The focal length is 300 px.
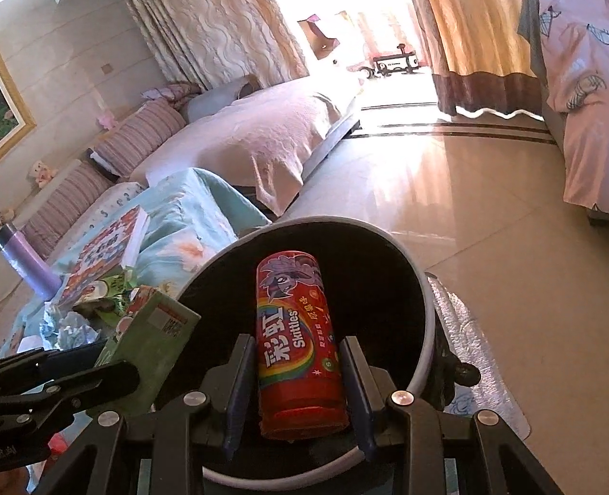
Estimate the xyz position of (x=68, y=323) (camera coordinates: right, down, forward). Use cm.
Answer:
(-26.9, 8.2, 24.8)

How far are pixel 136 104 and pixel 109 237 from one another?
234.6 centimetres

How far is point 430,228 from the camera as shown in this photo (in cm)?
87.2

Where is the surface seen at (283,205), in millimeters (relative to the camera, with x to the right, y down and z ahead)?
(-79, -159, 1115)

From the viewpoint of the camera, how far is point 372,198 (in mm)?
1100

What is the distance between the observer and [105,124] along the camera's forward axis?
72.92 inches

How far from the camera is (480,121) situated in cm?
128.0

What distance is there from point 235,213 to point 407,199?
0.631m

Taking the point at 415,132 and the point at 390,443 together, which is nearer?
the point at 390,443

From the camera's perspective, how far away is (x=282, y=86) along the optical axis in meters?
1.551

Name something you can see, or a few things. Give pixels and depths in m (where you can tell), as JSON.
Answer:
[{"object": "rainbow band", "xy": [296, 340]}, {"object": "glossy tiled floor", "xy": [505, 225], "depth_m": 0.758}, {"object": "carton", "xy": [150, 340], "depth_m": 0.132}, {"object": "purple bottle", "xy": [25, 264]}]

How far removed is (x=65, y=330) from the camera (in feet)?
0.783

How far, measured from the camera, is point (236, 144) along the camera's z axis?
1.024 metres

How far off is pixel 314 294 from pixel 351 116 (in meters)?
1.622

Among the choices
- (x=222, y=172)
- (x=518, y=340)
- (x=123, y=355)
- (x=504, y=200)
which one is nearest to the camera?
(x=123, y=355)

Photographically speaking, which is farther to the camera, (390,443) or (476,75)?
(476,75)

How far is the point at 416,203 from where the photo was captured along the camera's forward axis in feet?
3.239

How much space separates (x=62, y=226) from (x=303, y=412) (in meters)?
2.070
